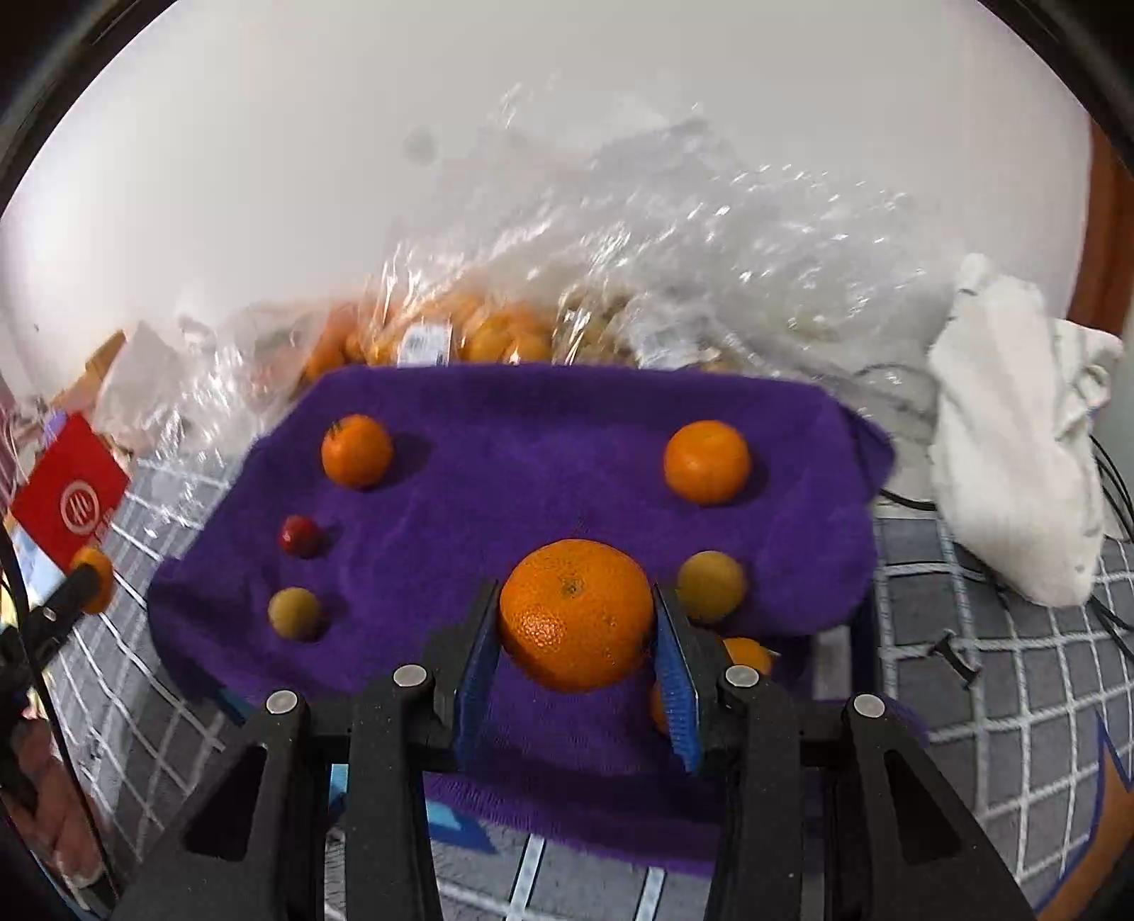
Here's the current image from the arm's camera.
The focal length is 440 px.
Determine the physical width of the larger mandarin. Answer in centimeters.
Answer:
about 3.7 cm
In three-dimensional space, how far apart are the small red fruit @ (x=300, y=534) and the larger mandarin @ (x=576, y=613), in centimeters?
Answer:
about 17.6 cm
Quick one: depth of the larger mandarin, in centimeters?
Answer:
about 9.7 cm
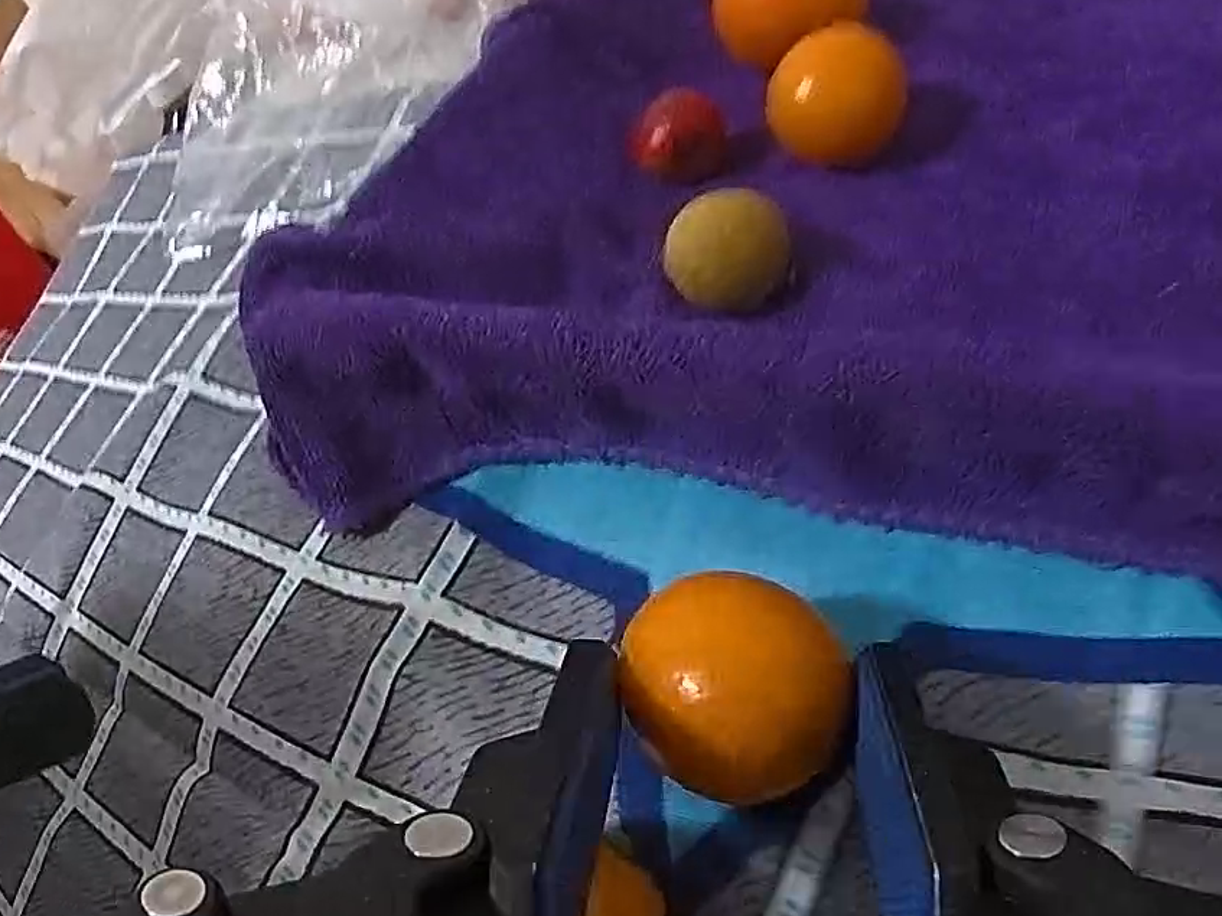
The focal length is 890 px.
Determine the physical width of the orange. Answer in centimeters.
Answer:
about 3.0 cm
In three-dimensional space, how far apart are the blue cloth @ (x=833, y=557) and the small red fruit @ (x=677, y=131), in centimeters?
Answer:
about 11.3 cm
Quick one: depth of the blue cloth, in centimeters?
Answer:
about 14.8 cm
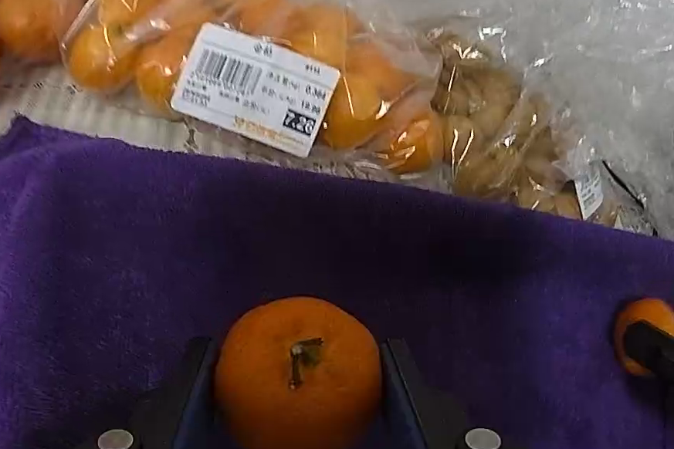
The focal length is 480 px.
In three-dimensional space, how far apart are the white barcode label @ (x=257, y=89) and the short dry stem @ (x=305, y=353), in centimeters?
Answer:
about 10.8 cm
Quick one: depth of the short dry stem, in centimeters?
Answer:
about 10.1 cm
